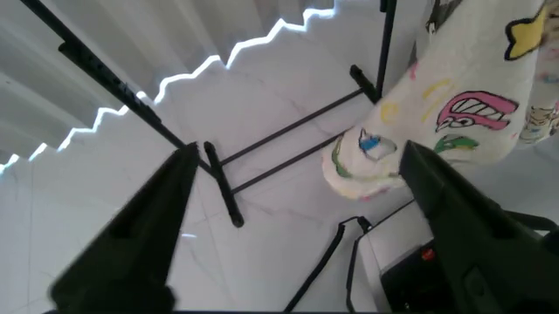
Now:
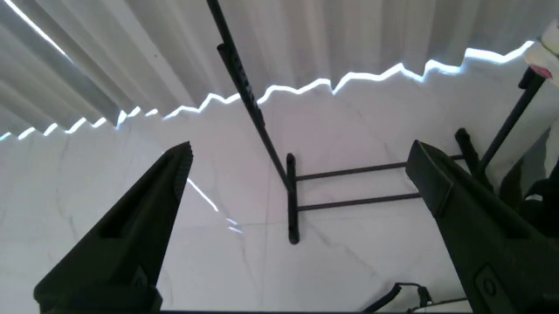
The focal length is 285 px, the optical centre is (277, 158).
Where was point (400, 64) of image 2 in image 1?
[281, 20]
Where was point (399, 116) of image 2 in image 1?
[296, 71]
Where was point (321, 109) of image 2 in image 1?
[222, 87]
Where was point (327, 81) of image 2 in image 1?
[217, 57]
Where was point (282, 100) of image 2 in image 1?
[180, 90]
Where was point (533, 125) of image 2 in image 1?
[405, 44]
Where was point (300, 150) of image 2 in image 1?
[215, 135]
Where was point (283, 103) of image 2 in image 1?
[182, 93]
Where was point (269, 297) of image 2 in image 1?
[234, 286]
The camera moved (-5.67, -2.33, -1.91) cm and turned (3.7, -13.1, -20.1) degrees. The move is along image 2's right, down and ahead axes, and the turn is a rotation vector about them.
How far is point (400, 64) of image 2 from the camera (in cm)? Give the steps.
Match in image 1: (281, 20)
Lens distortion: small
Corrected for the turn = (281, 20) rotated by (-3.7, 13.1, 20.1) degrees = (391, 57)
Shift in x = 391 - 400 = -9 px, too small to triangulate
Depth ≈ 136.8 cm
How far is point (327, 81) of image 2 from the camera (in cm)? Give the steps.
Match in image 1: (217, 57)
Lens distortion: small
Corrected for the turn = (217, 57) rotated by (-3.7, 13.1, 20.1) degrees = (316, 75)
Shift in x = 316 - 327 = -11 px
Pixels from centre = 316 - 277 = 39 px
Depth = (focal length × move right - pixels from centre × move ahead) / shift = (285 × (-5.67) - 39 × (-1.91)) / (-11) = (-1615.95 - (-74.49)) / (-11) = -1541.46 / (-11) = 140.1 cm
